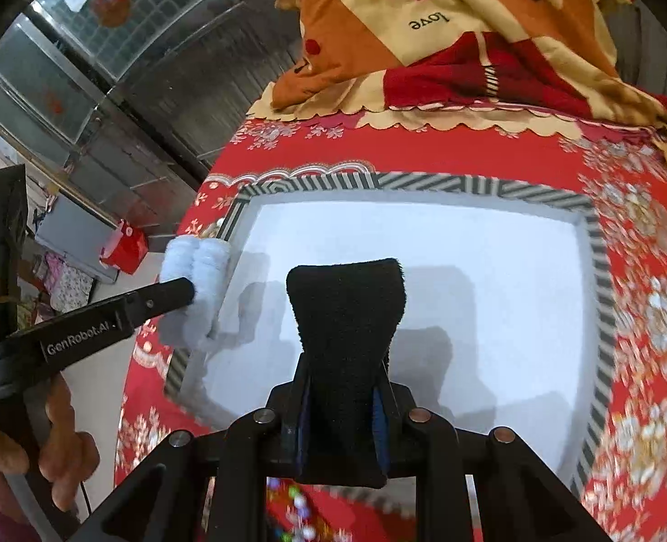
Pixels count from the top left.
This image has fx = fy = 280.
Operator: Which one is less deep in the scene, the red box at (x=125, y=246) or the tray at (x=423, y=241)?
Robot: the tray
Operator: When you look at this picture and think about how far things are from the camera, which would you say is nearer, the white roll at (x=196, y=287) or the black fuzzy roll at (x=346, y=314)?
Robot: the black fuzzy roll
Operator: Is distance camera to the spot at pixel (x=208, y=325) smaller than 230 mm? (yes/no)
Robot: yes
